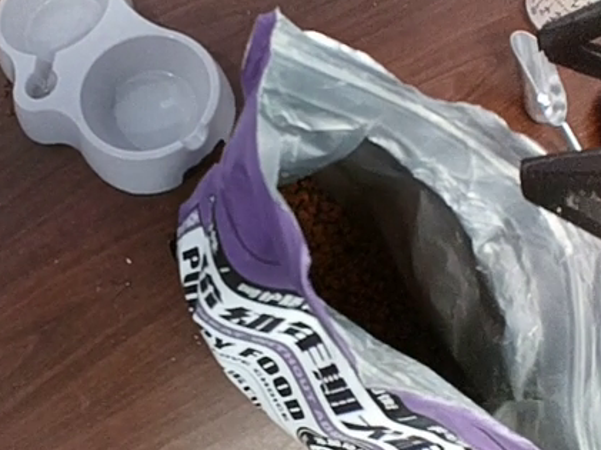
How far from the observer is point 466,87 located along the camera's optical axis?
1.693 feet

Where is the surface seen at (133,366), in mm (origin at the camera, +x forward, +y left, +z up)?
(402, 149, -127)

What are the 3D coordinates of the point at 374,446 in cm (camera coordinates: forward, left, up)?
(22.0, -3.8, -10.9)

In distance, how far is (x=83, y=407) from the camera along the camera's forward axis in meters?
0.39

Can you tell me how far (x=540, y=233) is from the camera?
0.19 meters

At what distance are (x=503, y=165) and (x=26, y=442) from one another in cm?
44.8

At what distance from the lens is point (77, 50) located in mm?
405

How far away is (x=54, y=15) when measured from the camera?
451mm

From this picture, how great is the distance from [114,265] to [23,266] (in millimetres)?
94

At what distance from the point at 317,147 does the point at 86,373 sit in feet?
1.05

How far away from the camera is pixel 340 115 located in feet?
0.63

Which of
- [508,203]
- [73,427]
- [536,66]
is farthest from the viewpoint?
[536,66]

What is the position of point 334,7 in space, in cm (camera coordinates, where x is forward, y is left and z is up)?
(51.4, -4.2, 24.8)

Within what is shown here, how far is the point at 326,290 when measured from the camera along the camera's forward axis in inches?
15.75

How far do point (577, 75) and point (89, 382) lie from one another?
679 mm

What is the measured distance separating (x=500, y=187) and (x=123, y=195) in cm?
34.7

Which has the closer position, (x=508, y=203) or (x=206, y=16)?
(x=508, y=203)

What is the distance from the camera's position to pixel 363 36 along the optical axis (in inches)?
20.07

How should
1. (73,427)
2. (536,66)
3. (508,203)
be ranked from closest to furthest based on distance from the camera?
1. (508,203)
2. (73,427)
3. (536,66)

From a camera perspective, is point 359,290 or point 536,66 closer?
point 359,290

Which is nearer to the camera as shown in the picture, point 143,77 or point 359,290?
point 359,290

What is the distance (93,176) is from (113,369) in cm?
18.5

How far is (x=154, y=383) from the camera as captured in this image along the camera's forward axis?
402mm
